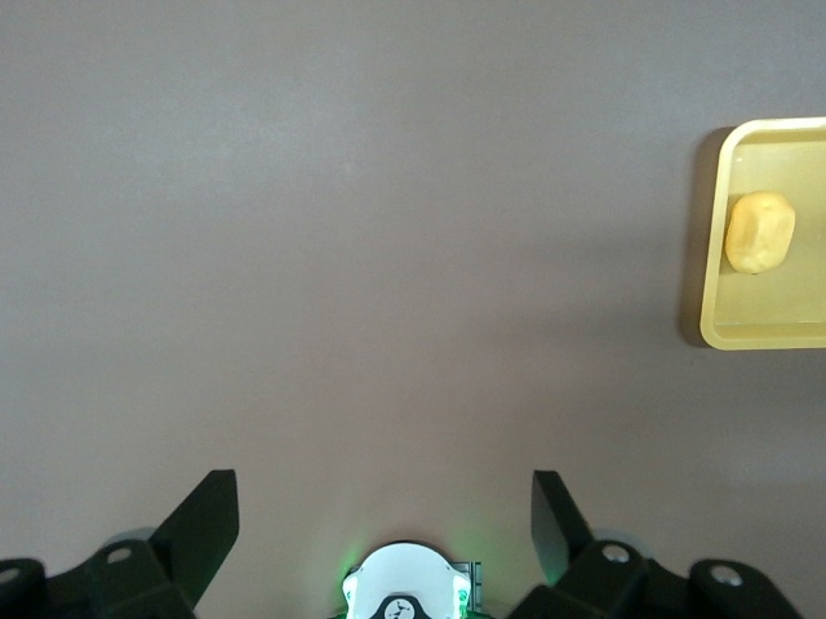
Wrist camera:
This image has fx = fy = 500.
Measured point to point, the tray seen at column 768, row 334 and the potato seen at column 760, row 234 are 5.3in apart.
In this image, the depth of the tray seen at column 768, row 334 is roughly 23.6in.
